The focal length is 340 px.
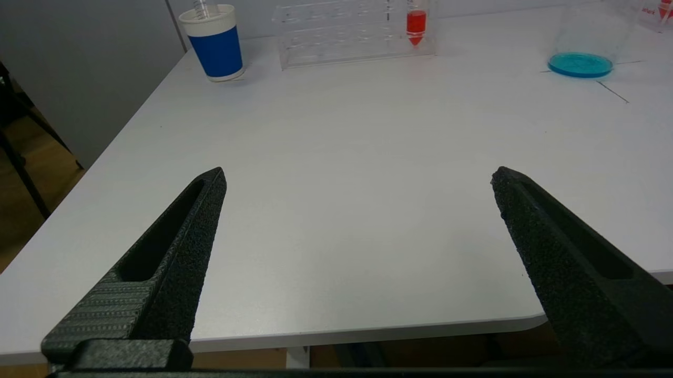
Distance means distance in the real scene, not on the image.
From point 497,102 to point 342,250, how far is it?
0.274m

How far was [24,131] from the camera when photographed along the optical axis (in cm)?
212.5

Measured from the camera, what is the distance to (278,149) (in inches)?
14.79

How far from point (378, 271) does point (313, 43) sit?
0.431m

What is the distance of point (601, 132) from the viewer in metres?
0.337

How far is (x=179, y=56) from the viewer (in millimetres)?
735

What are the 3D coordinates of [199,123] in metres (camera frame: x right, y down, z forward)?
(-0.173, -0.081, 0.438)

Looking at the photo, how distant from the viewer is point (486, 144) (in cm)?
34.3

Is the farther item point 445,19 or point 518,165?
point 445,19

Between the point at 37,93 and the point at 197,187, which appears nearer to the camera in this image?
the point at 197,187

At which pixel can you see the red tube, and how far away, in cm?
(415, 23), 49.5 cm

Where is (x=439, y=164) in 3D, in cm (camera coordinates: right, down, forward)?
(10.3, -2.2, 32.9)

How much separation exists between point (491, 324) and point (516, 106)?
0.893 feet

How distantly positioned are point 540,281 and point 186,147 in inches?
15.29

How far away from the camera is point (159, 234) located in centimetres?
8.8

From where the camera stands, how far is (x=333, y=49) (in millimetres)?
546

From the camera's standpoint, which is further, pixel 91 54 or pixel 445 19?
pixel 91 54

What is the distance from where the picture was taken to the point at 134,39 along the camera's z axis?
71.3 centimetres
